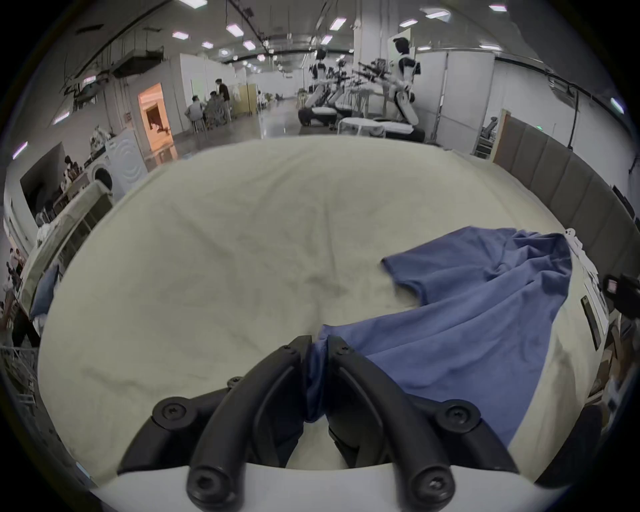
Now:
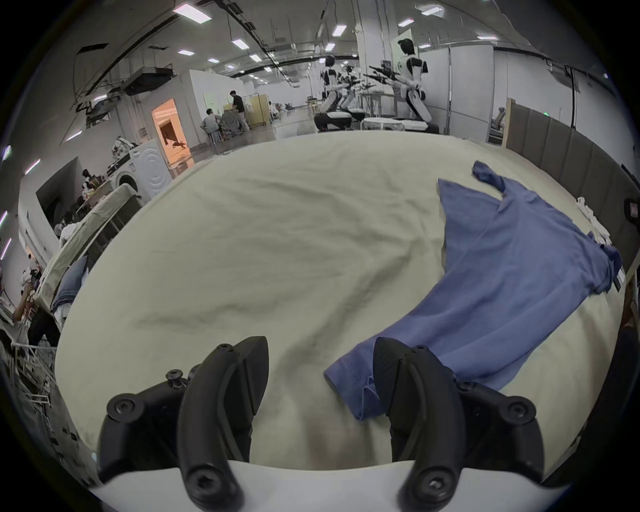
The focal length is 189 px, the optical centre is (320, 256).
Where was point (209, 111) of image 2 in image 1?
[195, 98]
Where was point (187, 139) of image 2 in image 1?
[170, 125]
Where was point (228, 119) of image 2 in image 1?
[213, 108]
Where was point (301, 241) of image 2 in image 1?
[183, 321]
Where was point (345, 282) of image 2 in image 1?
[203, 384]
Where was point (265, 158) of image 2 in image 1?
[208, 176]
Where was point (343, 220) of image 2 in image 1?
[226, 299]
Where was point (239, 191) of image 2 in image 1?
[163, 228]
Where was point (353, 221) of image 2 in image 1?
[235, 302]
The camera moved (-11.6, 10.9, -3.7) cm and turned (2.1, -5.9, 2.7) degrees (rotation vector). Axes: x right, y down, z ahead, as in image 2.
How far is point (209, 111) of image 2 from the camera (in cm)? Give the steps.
In image 1: (195, 98)
Lens distortion: too large to triangulate
Depth by eye ≈ 416.9 cm
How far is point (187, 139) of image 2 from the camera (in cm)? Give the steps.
In image 1: (170, 125)
Lens distortion: too large to triangulate
Depth by eye ≈ 477.7 cm
